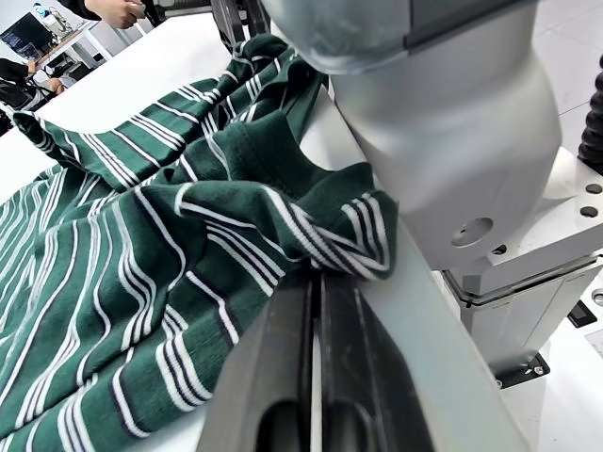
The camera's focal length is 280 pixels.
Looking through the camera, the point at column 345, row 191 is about 11 cm away.
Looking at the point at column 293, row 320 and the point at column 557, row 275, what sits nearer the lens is the point at column 293, row 320.
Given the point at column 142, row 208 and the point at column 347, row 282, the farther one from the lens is the point at column 142, row 208.
